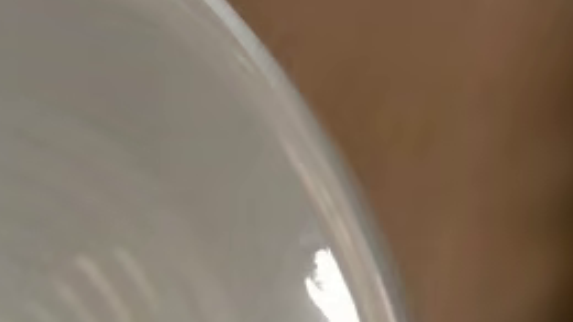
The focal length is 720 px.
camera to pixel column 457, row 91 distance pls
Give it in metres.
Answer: approx. 0.272 metres
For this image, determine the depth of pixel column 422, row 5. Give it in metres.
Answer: approx. 0.281 metres
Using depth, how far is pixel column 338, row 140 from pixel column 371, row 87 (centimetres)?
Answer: approx. 2.4 centimetres
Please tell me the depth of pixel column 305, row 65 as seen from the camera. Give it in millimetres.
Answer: approx. 281 millimetres
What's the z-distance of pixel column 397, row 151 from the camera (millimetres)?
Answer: approx. 270 millimetres
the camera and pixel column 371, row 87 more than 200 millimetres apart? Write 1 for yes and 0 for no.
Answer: 1
